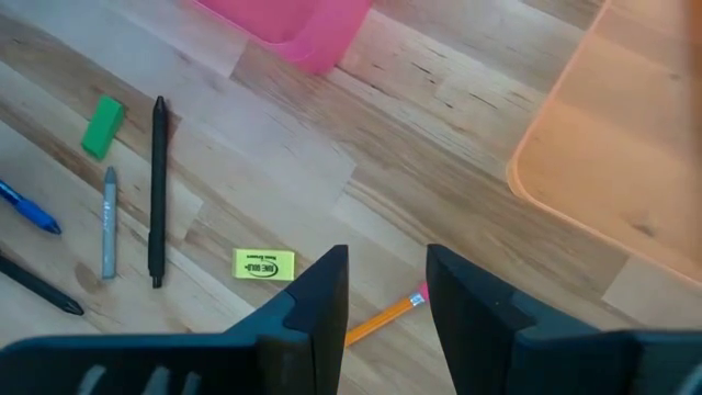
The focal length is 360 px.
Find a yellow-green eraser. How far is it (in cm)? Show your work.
Position in the image: (259, 263)
Opposite edges: (232, 263), (294, 265)
Apparent span = sqrt((294 - 232)^2 + (265 - 263)^2) = 62 px
True span: about 4.5 cm
Depth = focal length * true span / apparent span = 360 * 4.5 / 62 = 26.1 cm
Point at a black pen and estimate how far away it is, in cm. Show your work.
Position in the image: (159, 140)
Opposite edges: (156, 288), (159, 96)
Apparent span = sqrt((159 - 156)^2 + (288 - 96)^2) = 192 px
True span: about 14.6 cm
Depth = focal length * true span / apparent span = 360 * 14.6 / 192 = 27.4 cm
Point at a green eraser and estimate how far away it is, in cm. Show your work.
Position in the image: (105, 121)
Opposite edges: (91, 155), (114, 100)
Apparent span = sqrt((114 - 91)^2 + (155 - 100)^2) = 60 px
True span: about 4.8 cm
Depth = focal length * true span / apparent span = 360 * 4.8 / 60 = 28.8 cm
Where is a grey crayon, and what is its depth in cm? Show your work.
Position in the image: (111, 177)
Opposite edges: (108, 278), (110, 167)
Apparent span = sqrt((110 - 108)^2 + (278 - 167)^2) = 111 px
True span: about 8.8 cm
Depth = focal length * true span / apparent span = 360 * 8.8 / 111 = 28.5 cm
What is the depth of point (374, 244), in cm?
24.0
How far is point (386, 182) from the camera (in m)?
0.24
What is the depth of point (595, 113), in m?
0.21
